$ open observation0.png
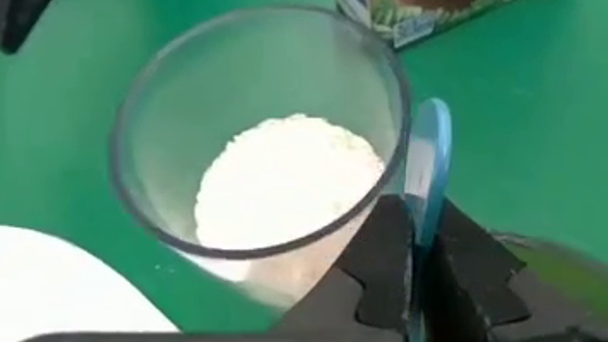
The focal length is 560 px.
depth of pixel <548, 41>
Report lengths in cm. 34 centimetres
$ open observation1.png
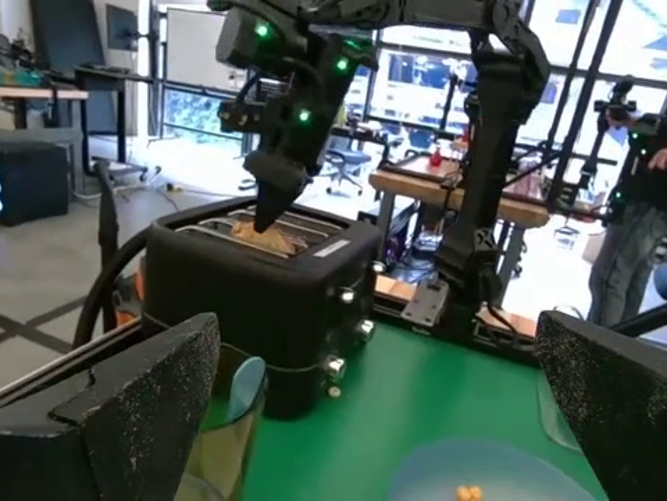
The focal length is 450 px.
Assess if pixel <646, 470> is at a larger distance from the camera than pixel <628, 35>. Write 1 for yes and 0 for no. 0
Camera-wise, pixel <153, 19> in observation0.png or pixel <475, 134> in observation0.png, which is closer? Pixel <475, 134> in observation0.png
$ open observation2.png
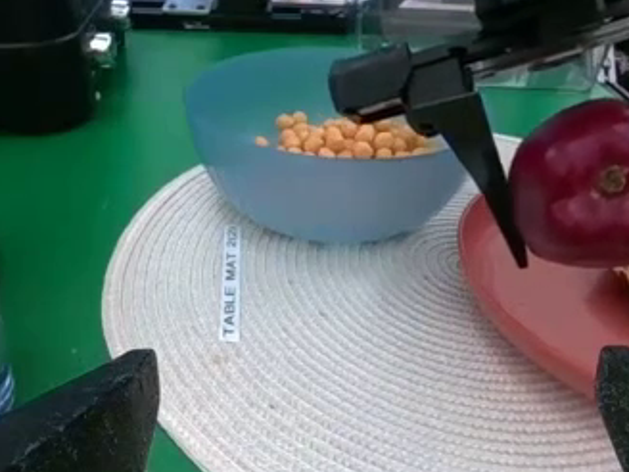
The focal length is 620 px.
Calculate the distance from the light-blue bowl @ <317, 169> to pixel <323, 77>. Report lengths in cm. 16 centimetres
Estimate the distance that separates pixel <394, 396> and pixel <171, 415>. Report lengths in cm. 9 centimetres
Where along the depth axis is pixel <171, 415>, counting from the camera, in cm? 25 centimetres
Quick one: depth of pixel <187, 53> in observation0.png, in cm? 18 centimetres
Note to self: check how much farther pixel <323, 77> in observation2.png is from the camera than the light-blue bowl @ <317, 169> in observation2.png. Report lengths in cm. 14 centimetres
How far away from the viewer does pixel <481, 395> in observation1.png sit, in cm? 57 centimetres
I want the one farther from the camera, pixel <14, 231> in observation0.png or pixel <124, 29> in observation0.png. Pixel <124, 29> in observation0.png
